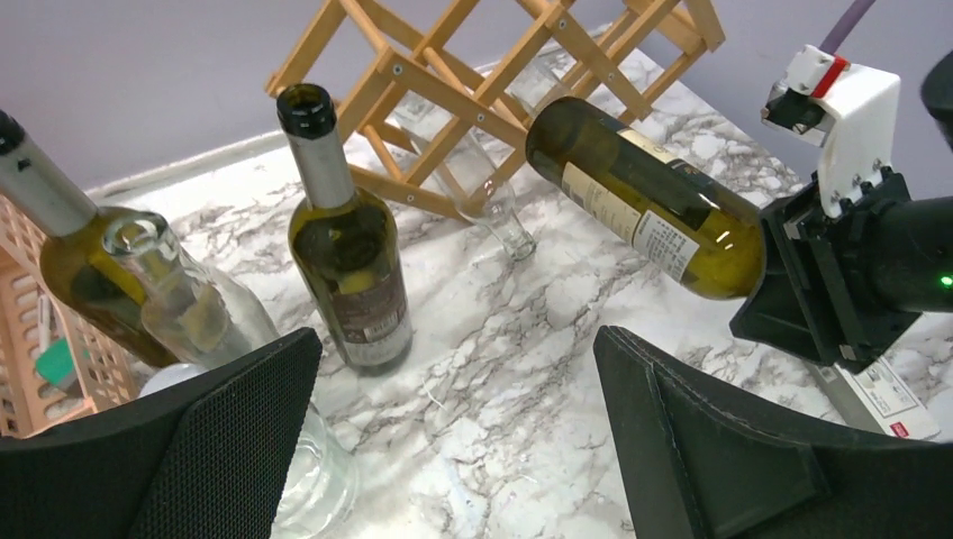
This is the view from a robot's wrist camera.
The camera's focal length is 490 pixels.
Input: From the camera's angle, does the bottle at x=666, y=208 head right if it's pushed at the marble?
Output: No.
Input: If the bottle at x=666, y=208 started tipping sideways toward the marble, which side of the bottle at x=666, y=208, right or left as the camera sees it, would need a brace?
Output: Left.
